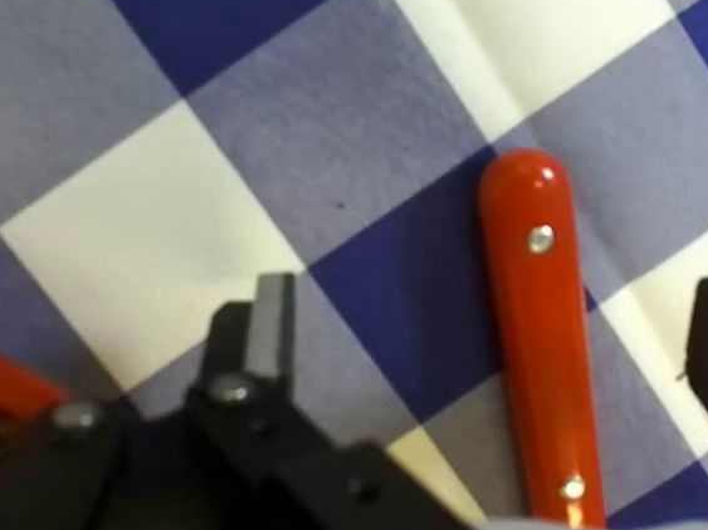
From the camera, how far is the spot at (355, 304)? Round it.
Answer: 18 cm
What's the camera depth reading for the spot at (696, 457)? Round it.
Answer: 20 cm
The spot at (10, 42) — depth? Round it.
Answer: 16 cm
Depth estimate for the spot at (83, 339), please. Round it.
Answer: 18 cm
